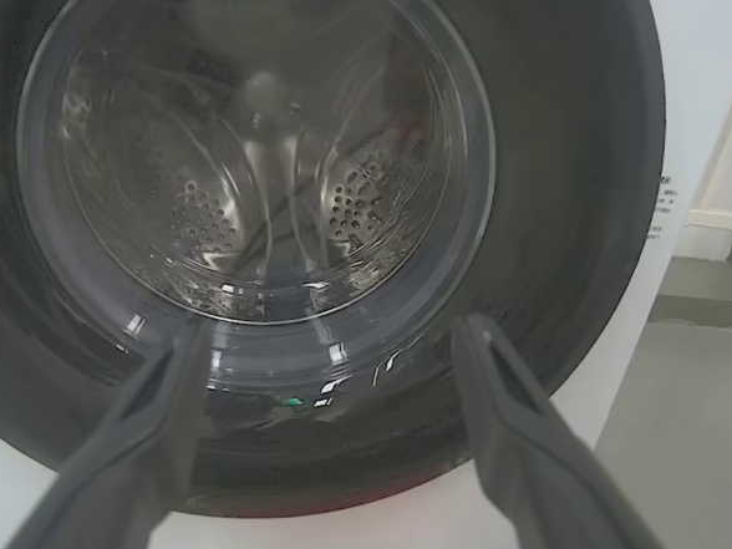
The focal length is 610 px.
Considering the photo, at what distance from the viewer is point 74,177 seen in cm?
40.7

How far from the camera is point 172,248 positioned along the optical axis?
0.455 metres

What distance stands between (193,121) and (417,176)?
0.539 ft

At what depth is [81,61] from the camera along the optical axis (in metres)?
0.368

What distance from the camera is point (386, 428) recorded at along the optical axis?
0.448m

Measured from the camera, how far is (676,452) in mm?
1027

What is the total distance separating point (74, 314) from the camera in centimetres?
41.3

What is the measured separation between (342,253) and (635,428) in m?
0.828

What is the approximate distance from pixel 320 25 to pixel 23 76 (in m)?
0.185

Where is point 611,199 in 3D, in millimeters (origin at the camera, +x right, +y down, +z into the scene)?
(156, -46, 392)

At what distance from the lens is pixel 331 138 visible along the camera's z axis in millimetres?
436

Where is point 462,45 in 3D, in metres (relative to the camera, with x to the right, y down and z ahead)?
(0.061, -0.142, 0.383)

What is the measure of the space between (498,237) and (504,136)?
2.70 inches

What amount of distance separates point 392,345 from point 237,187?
16.9 cm

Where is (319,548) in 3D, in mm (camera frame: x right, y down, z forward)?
(-41, 245, 532)

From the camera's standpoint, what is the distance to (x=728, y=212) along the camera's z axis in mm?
1678

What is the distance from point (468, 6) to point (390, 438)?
296 mm

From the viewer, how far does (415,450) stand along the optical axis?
45.1cm
